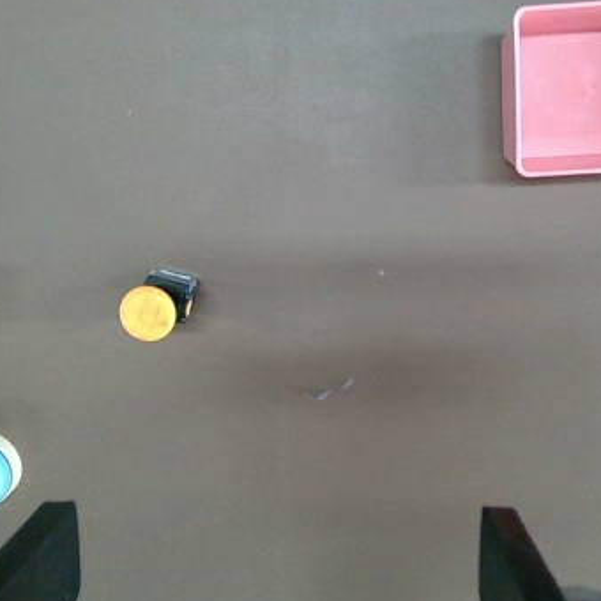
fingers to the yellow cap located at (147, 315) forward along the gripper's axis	31cm
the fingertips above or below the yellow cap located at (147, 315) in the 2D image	below
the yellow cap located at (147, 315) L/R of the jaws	left
